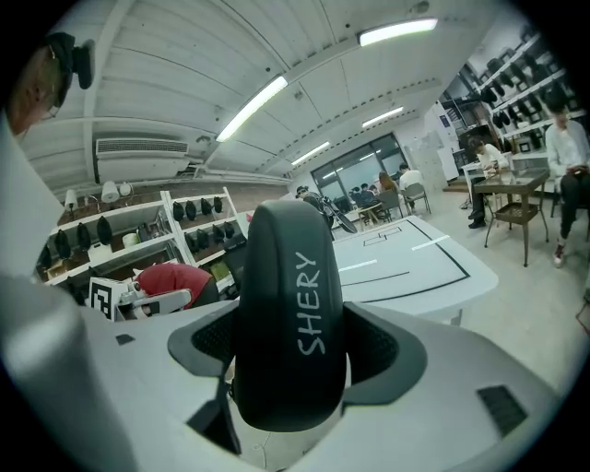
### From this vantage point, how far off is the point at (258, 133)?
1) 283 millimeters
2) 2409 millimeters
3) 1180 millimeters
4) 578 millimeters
2

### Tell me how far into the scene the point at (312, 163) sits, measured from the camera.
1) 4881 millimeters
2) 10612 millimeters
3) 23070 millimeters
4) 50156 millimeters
1

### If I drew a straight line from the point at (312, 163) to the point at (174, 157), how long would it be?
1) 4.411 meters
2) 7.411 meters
1

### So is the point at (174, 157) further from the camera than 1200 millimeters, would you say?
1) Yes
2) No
1

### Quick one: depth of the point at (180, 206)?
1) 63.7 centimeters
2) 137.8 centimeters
2

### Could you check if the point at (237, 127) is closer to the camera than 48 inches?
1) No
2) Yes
1

